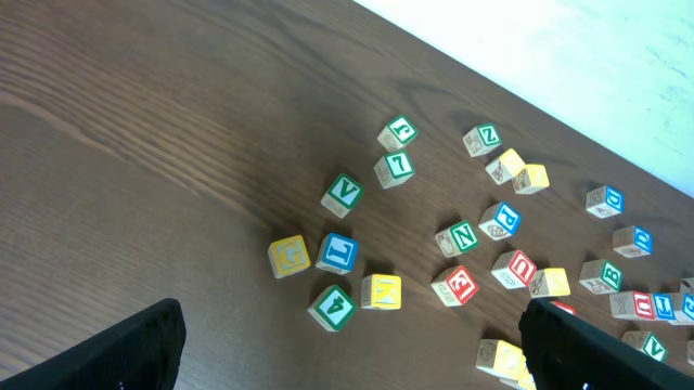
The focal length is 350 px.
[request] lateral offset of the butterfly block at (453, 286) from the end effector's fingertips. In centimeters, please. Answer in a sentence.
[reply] The side offset from the fingertips to the butterfly block at (453, 286) works out to 11 cm right.
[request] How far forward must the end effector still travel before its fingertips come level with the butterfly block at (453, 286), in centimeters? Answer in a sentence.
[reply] The gripper's remaining advance to be level with the butterfly block at (453, 286) is 21 cm.
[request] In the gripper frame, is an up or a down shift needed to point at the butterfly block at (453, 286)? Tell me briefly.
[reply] You'd move down.
